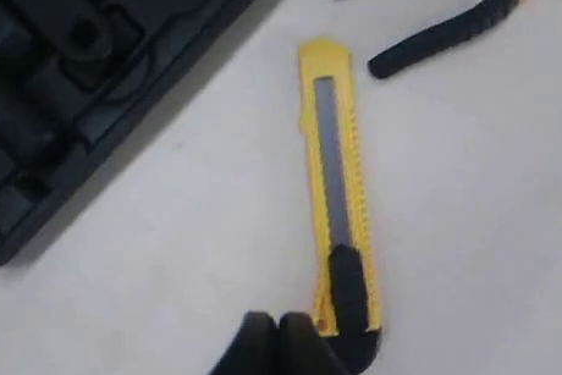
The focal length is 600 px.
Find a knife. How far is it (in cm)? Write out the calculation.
Location: (340, 194)
Edges: (311, 208), (367, 205)
Span in the image = √((367 - 311)² + (208 - 205)²) = 56 px
True span ≈ 2.5 cm
Depth = focal length · true span / span in the image = 600 · 2.5 / 56 = 26.8 cm
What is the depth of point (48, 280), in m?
0.28
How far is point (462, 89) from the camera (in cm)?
27.7
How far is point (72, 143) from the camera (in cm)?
26.5
